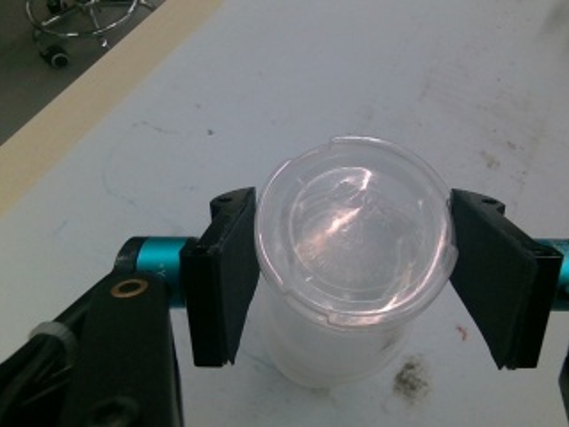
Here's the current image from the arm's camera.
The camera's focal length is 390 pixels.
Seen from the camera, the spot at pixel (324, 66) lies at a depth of 15.5 in.
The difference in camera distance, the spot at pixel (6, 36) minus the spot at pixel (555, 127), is 39.4 in.
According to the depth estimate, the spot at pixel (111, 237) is 12.5 in from the camera.
